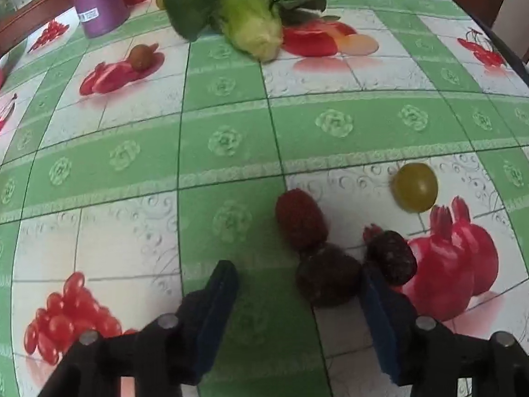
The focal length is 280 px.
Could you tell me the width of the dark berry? 27 millimeters
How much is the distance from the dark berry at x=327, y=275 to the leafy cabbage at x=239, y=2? 198 millimeters
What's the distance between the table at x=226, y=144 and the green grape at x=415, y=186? 106 millimeters
